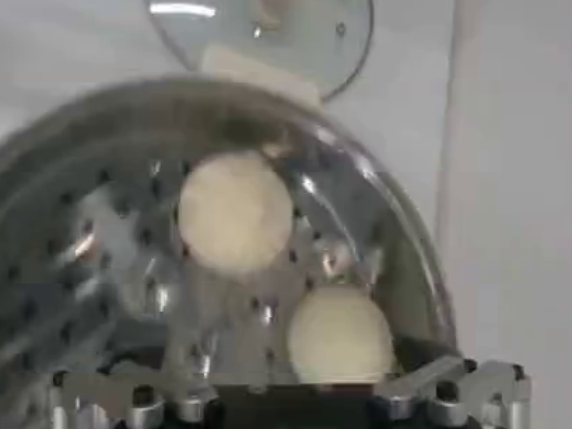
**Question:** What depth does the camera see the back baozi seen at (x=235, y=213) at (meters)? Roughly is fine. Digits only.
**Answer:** 0.27

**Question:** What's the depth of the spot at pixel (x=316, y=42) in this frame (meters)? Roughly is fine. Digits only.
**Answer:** 0.56

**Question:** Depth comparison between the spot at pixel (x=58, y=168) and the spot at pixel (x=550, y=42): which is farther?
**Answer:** spot at pixel (x=550, y=42)

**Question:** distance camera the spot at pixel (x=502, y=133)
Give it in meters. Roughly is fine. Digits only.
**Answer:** 0.55

